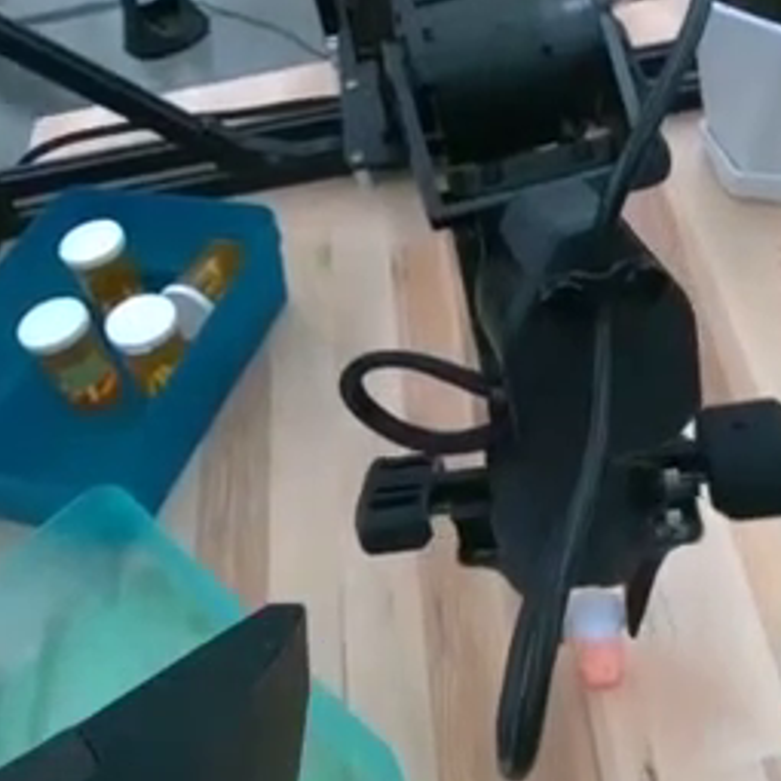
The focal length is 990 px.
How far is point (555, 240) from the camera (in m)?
0.286
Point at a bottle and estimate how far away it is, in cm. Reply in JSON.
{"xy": [56, 335], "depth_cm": 64.1}
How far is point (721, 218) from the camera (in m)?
0.721
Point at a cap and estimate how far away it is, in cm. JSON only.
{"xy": [139, 326], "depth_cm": 63.5}
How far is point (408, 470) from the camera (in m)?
0.435
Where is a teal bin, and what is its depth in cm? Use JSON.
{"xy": [99, 601], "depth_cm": 58.4}
